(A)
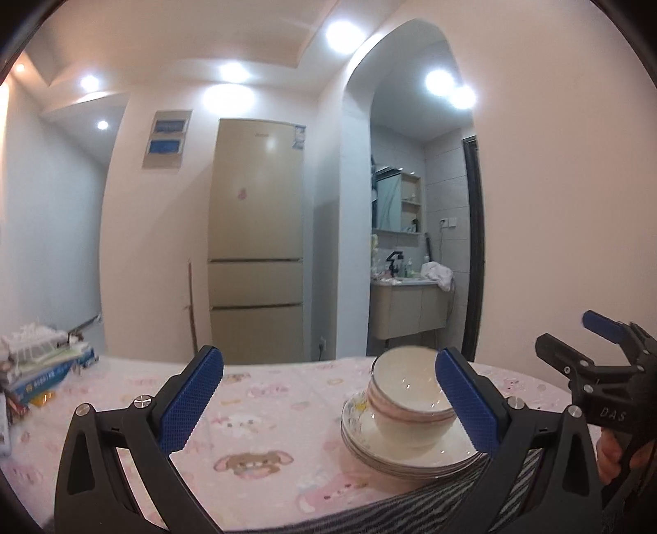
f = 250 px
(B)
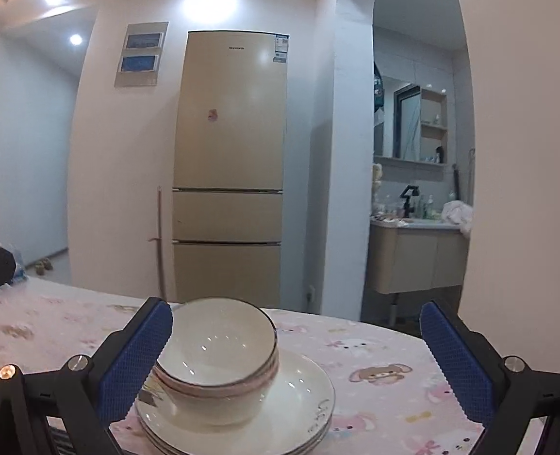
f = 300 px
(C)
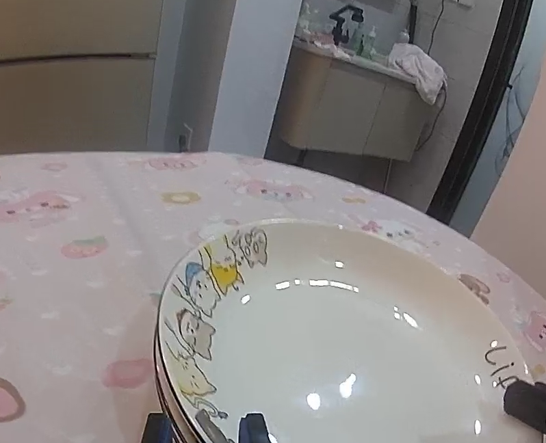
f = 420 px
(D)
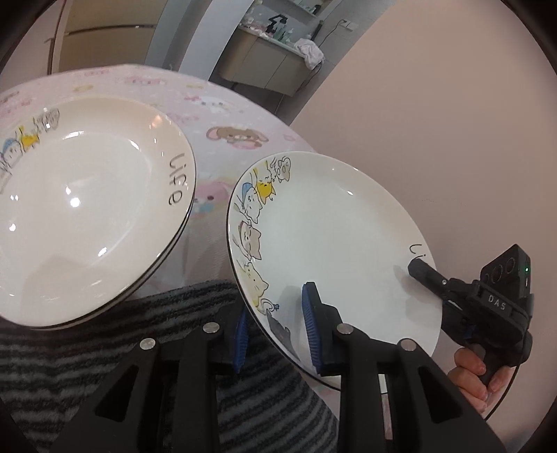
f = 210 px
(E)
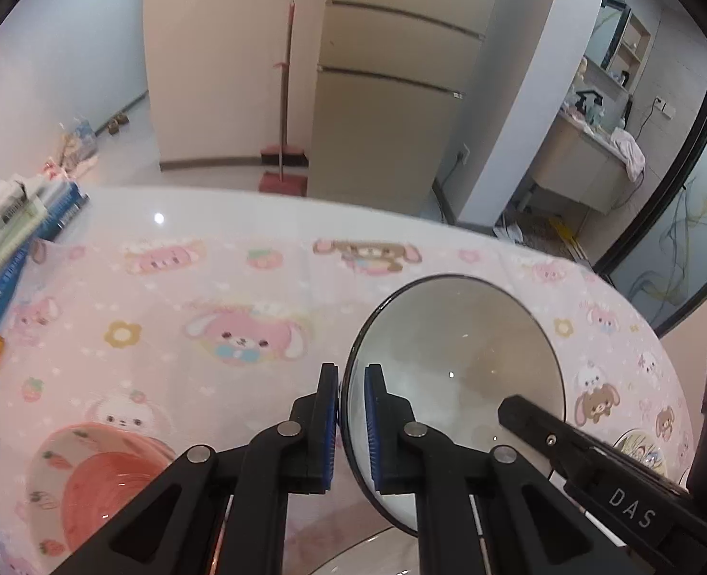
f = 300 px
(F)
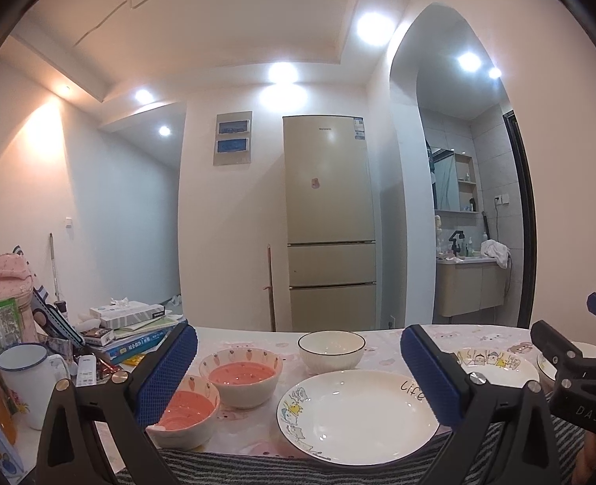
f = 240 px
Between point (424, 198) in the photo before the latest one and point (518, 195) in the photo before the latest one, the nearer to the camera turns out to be point (424, 198) in the photo before the latest one.
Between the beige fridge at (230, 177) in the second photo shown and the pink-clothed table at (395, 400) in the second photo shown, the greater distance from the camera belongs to the beige fridge.
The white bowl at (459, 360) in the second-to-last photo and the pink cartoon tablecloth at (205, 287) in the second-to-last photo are 0.2 m apart.
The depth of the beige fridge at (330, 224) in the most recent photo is 1.4 m.
